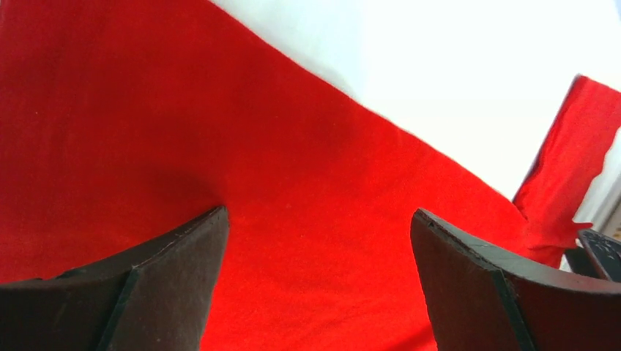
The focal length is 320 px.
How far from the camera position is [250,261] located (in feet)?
0.555

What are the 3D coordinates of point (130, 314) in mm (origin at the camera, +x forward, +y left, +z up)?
(75, 44, -33)

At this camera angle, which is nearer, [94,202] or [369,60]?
[94,202]

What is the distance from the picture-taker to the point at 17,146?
10.4cm

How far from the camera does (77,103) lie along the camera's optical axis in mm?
108

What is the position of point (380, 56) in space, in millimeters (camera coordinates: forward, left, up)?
(168, -34, 63)

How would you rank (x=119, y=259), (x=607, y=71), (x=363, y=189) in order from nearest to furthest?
(x=119, y=259), (x=363, y=189), (x=607, y=71)

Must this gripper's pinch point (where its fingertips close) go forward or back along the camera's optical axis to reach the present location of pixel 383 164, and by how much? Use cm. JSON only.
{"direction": "forward", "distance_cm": 4.0}

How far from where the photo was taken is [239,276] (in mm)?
170

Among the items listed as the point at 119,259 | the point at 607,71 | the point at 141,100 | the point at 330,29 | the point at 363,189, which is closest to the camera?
the point at 119,259

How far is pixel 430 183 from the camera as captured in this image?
0.221 metres

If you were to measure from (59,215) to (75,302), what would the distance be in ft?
0.261

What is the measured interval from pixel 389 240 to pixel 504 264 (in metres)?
0.139

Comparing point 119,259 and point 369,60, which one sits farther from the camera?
point 369,60

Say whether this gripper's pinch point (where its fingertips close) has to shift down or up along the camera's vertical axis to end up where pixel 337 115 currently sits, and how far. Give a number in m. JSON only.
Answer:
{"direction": "up", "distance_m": 0.050}

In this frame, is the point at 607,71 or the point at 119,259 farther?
the point at 607,71

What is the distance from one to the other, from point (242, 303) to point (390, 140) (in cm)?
12.7

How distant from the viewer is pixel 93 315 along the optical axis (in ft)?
0.206

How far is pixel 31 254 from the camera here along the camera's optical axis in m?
0.117

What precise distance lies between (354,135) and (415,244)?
0.065 metres

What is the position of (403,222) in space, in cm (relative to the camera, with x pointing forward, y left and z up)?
(22.1, -6.2, -3.3)

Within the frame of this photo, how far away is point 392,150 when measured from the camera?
0.188m

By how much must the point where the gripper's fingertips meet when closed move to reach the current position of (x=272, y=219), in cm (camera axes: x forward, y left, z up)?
(1.7, 2.3, -0.4)

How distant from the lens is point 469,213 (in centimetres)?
26.2

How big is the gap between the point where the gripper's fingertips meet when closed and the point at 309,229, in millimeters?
34

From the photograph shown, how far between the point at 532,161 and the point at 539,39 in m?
0.113

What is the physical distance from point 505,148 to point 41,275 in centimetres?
30.8
